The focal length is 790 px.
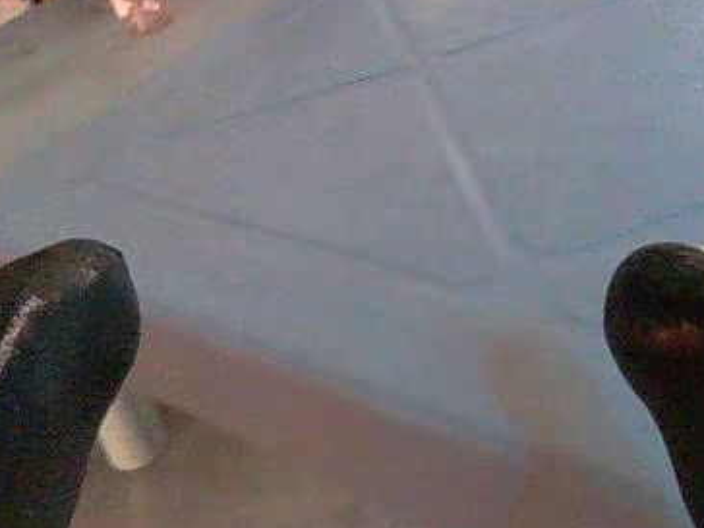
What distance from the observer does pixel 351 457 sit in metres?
0.160

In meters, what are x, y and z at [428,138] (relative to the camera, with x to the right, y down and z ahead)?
(0.021, -0.036, 0.221)

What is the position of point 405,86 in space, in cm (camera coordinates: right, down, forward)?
(1.7, -5.7, 24.8)

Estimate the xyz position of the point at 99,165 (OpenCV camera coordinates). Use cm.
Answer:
(-8.0, -3.1, 24.2)

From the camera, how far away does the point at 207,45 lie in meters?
0.300

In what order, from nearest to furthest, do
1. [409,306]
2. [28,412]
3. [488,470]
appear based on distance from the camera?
[28,412] → [488,470] → [409,306]

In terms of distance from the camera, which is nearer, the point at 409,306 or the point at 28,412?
the point at 28,412

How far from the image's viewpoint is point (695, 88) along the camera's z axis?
219 millimetres

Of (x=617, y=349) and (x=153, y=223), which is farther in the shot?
(x=153, y=223)

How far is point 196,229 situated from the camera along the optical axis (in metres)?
0.206

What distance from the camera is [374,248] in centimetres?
18.7

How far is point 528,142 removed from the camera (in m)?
0.211

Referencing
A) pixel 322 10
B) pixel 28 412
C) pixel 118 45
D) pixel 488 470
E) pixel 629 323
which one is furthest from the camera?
pixel 118 45

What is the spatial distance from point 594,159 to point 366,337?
8.0cm

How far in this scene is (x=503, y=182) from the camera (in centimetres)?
19.8

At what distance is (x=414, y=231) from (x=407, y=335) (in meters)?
0.035

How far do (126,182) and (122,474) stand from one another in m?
0.896

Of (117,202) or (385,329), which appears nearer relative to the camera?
(385,329)

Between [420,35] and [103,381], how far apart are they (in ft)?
0.696

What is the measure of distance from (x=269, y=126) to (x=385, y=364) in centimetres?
11.0

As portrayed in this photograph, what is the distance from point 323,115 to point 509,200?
75mm

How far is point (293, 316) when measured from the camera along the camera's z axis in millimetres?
174

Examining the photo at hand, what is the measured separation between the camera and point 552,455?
13.6 cm
